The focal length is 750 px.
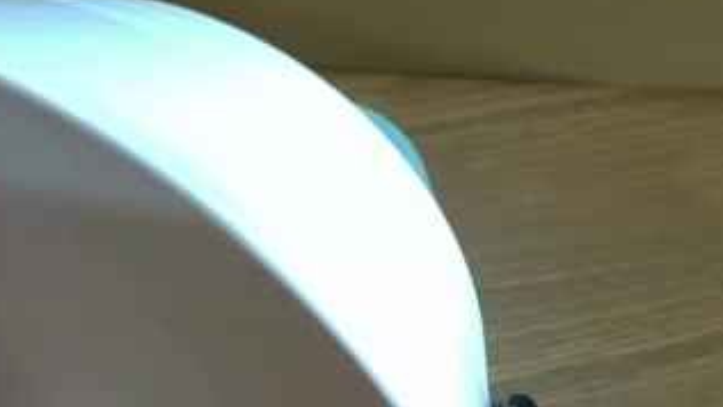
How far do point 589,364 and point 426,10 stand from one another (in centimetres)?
18.3

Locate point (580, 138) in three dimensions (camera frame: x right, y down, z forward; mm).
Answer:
(126, -38, 416)

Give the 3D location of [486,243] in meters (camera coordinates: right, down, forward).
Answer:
(0.061, 0.019, 0.360)

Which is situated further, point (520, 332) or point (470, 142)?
point (470, 142)

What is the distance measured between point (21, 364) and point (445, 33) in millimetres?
257

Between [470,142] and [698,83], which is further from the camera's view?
[698,83]

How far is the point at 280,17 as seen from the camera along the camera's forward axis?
12.63 inches

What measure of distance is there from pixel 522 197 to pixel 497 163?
22 millimetres

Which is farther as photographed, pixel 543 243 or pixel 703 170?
pixel 703 170

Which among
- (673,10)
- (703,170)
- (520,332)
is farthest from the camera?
(703,170)

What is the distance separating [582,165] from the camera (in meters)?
0.407

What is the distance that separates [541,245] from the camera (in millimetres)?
371

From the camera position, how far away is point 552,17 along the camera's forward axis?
14.04 inches

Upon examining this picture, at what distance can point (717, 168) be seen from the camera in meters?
0.448

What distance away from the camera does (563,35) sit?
14.77 inches

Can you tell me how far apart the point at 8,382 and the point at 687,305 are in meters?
0.338

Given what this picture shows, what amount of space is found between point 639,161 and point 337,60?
0.635 ft

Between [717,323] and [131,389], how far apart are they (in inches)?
13.24

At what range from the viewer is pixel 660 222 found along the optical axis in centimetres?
40.7

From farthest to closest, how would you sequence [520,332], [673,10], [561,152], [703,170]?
[703,170] → [561,152] → [673,10] → [520,332]

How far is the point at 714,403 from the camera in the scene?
0.360m

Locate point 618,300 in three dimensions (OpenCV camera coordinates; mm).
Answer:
(132, 50, 370)

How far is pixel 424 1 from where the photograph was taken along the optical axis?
32.7 centimetres
